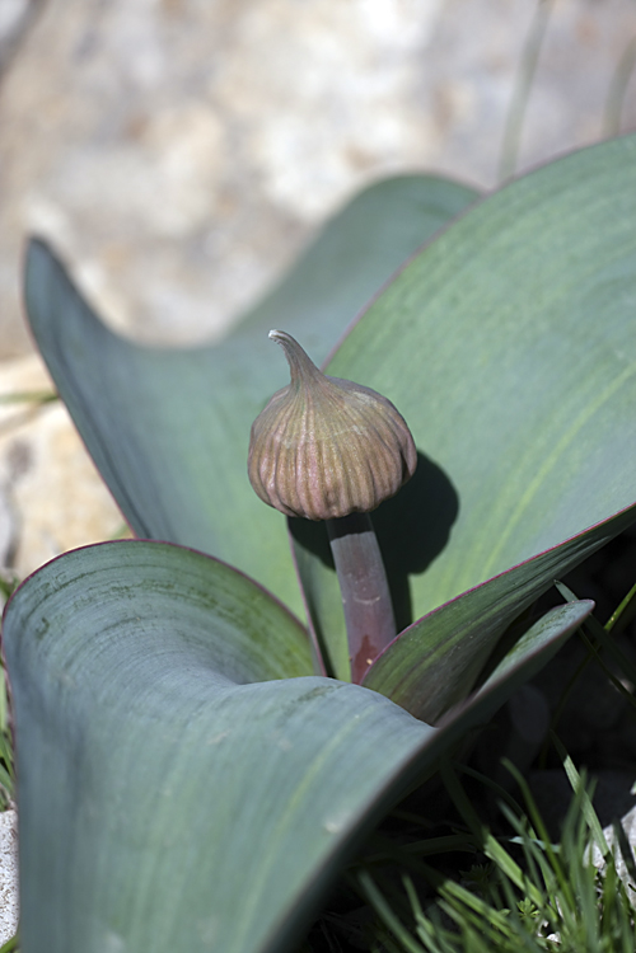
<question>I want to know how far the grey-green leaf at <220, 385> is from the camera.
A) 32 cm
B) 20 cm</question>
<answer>A</answer>
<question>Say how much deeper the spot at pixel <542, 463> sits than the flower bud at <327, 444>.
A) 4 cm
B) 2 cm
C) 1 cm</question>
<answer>A</answer>
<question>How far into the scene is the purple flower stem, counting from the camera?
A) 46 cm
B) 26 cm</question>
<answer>B</answer>
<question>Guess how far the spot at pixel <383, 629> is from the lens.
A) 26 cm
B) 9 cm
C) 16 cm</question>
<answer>A</answer>
